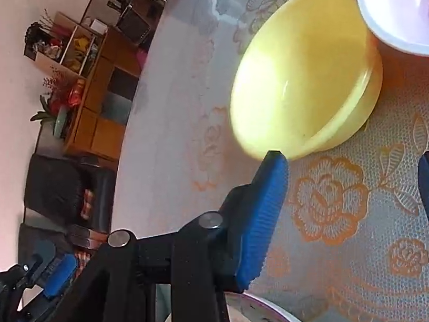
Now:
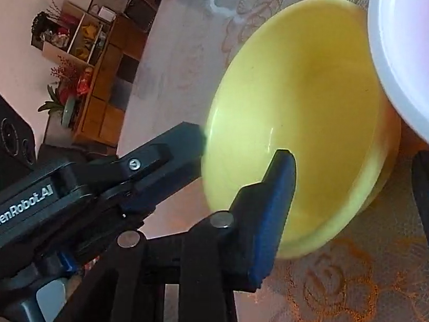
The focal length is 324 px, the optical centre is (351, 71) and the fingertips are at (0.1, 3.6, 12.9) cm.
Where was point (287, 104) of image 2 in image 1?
[297, 65]
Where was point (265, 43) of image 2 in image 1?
[281, 21]
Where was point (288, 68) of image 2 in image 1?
[298, 38]
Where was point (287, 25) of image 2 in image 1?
[299, 6]
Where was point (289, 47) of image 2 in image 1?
[300, 22]
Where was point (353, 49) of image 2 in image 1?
[347, 21]
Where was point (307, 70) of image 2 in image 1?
[312, 41]
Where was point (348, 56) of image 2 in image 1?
[342, 27]
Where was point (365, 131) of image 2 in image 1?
[356, 77]
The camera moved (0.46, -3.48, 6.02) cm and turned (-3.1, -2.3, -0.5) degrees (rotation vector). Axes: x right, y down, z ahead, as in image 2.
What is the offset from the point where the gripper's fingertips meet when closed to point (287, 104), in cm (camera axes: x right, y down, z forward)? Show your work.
In image 1: (297, 65)
Lens distortion: small
Without the rotation = (297, 65) rotated by (3.1, 2.3, 0.5) degrees = (310, 47)
Shift in y = 47 - 104 = -57 px
Pixels from centre = 47 - 71 = -24 px
Depth = (focal length * move down - pixels from centre * move ahead) / shift = (324 * (-3.48) - (-24) * 6.02) / (-57) = (-1127.52 - (-144.48)) / (-57) = -983.04 / (-57) = 17.2 cm
Right of the camera = (x - centre x) * depth / focal length = (287 - 351) * 17.2 / 324 = -3.4 cm
Down from the camera = (y - centre y) * depth / focal length = (104 - 71) * 17.2 / 324 = 1.8 cm
From the fingertips = (right, down, depth) - fingertips = (-3.4, 1.8, 17.2) - (0.1, 3.6, 12.9) = (-3.5, -1.8, 4.3) cm
Between the fingers? no
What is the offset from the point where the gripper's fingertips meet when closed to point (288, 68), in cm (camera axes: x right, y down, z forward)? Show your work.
In image 1: (298, 38)
Lens distortion: small
Without the rotation = (298, 38) rotated by (3.1, 2.3, 0.5) degrees = (311, 20)
Shift in y = 20 - 68 = -48 px
Pixels from centre = 20 - 71 = -51 px
Depth = (focal length * move down - pixels from centre * move ahead) / shift = (324 * (-3.48) - (-51) * 6.02) / (-48) = (-1127.52 - (-307.02)) / (-48) = -820.5 / (-48) = 17.1 cm
Right of the camera = (x - centre x) * depth / focal length = (288 - 351) * 17.1 / 324 = -3.3 cm
Down from the camera = (y - centre y) * depth / focal length = (68 - 71) * 17.1 / 324 = -0.2 cm
From the fingertips = (right, down, depth) - fingertips = (-3.3, -0.2, 17.1) - (0.1, 3.6, 12.9) = (-3.4, -3.8, 4.2) cm
Between the fingers? no
